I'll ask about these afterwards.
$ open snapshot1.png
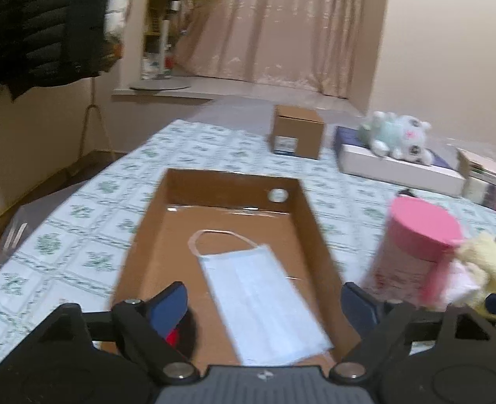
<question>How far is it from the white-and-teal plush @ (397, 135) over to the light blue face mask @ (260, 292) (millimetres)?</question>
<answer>About 557 mm, straight-line.</answer>
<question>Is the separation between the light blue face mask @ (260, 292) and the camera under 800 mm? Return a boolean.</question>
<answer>true</answer>
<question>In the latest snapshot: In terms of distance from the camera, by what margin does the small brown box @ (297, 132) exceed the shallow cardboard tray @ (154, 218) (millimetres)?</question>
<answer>Looks like 345 mm.</answer>
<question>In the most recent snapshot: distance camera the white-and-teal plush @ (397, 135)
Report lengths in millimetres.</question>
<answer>The depth is 654 mm.</answer>
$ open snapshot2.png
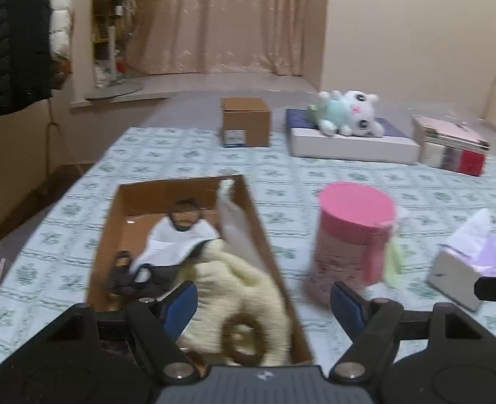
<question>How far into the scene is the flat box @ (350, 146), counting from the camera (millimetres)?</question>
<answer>Roughly 715 mm from the viewpoint.</answer>
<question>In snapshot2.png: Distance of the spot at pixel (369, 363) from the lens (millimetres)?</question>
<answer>About 58 mm.</answer>
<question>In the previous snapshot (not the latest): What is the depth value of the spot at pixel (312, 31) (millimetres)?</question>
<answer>1944 mm, roughly.</answer>
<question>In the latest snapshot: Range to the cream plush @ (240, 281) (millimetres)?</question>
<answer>299 mm or so.</answer>
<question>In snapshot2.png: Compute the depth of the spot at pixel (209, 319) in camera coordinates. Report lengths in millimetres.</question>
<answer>Somewhere near 268 mm.</answer>
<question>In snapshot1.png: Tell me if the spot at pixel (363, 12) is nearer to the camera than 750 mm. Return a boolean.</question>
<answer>false</answer>
